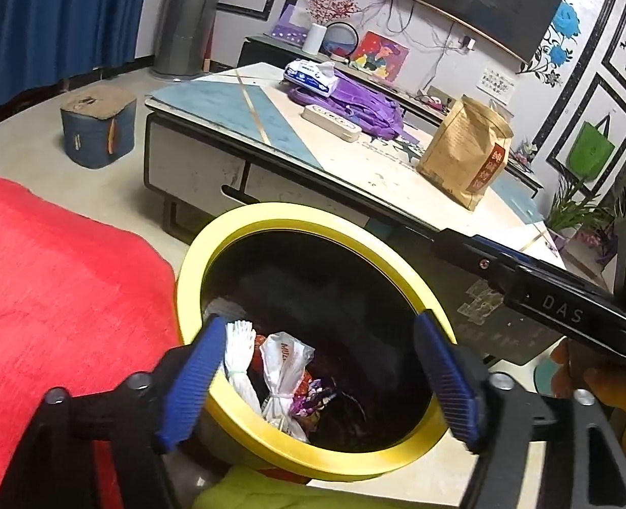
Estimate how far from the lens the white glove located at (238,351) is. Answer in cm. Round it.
38 cm.
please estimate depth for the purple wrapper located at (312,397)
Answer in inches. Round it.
16 in.
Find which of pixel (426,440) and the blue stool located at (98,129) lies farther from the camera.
The blue stool located at (98,129).
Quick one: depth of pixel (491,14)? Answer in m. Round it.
1.22 m.
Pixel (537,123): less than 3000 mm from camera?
Yes.
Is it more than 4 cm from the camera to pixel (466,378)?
Yes.
